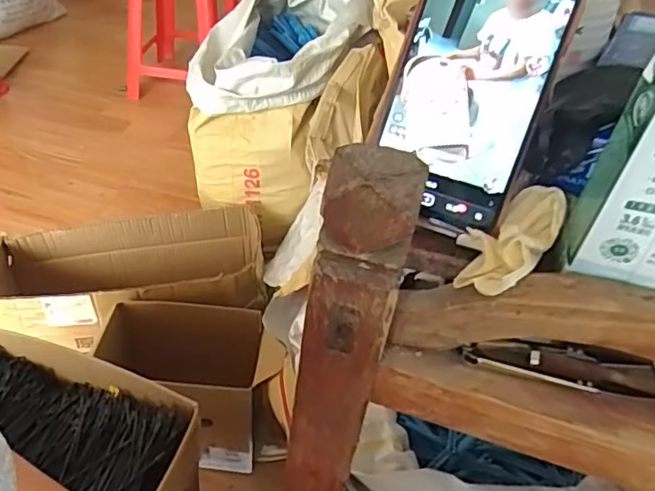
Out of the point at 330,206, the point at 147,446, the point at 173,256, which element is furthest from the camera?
the point at 173,256

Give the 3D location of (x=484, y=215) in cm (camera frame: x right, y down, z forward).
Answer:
(8.2, -1.7, 31.9)

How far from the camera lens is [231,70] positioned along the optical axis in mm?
940

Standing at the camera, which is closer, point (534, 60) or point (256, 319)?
point (534, 60)

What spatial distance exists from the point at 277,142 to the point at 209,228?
22.9cm

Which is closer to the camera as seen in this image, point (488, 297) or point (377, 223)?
point (377, 223)

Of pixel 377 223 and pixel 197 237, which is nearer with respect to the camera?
pixel 377 223

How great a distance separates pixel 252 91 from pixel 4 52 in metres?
1.948

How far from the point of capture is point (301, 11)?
1.274 meters

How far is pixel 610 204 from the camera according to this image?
26.9 cm

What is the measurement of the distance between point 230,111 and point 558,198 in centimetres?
76.9

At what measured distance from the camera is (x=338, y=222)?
268mm

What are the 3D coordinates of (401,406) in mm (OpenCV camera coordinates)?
(40, 91, 344)

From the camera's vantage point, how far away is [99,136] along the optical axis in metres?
1.756

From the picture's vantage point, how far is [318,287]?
0.984 ft

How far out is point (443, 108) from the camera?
31.8 centimetres

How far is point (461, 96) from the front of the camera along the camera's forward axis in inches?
12.37

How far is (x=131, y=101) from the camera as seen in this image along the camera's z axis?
6.419ft

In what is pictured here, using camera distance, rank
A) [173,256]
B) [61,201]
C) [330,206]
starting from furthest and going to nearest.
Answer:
[61,201], [173,256], [330,206]

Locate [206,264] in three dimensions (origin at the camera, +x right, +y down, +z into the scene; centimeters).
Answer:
(-25.7, 4.0, 117.6)

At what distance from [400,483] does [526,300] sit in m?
0.269

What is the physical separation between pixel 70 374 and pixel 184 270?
56.9 cm

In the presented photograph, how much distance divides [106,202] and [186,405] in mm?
1105
